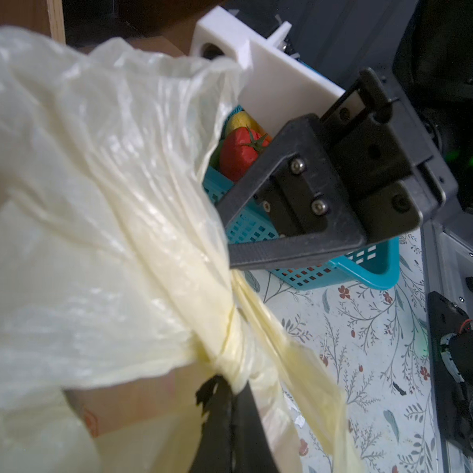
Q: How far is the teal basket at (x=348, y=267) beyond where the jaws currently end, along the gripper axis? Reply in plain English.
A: Along the tool axis, the teal basket at (x=348, y=267) sits beyond the tool tip by 5.2 inches.
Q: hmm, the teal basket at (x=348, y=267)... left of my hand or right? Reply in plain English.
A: The teal basket at (x=348, y=267) lies to the gripper's right.
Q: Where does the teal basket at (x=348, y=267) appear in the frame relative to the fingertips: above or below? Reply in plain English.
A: The teal basket at (x=348, y=267) appears above the fingertips in the frame.
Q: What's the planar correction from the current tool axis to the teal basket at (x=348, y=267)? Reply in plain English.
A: To center the teal basket at (x=348, y=267) on the tool axis, the gripper moves 4.1 inches to the right and 1.5 inches down.
